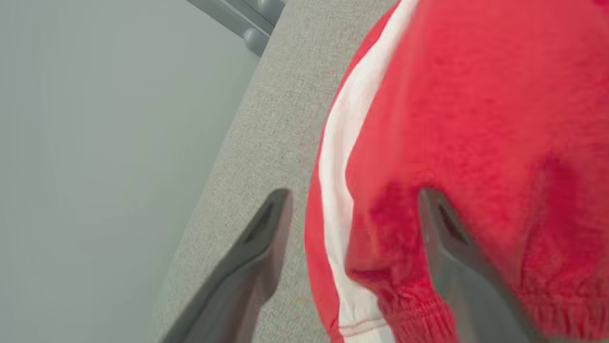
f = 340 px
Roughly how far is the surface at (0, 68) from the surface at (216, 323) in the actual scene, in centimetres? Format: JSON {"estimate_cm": 55.3}
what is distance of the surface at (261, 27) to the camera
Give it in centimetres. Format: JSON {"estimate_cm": 65.1}
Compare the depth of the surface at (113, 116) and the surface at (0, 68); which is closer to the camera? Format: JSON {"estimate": "surface at (0, 68)"}
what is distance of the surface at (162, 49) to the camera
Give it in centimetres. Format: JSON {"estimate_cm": 56.1}
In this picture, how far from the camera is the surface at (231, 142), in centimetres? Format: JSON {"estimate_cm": 34.4}
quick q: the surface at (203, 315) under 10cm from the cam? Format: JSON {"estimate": true}
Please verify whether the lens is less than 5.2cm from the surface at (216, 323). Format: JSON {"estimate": false}
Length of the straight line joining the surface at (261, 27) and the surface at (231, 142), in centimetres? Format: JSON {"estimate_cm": 38.9}
